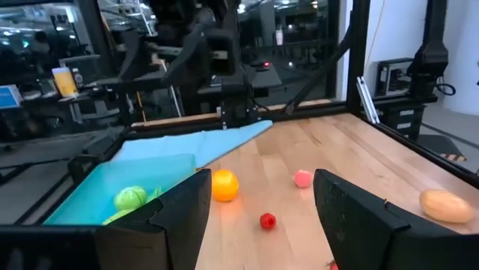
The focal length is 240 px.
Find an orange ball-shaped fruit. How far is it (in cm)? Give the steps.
Location: (225, 184)
Endpoints: (225, 169), (225, 201)
Span in the image = 201 - 169 = 32 px
True span ~ 5.5 cm
Distance from the camera = focal length * true span / span in the image = 240 * 5.5 / 32 = 41.2 cm
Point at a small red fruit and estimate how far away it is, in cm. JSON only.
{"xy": [266, 220], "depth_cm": 35.7}
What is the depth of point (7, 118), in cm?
306.9
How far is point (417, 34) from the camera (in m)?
3.131
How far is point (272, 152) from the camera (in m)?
0.586
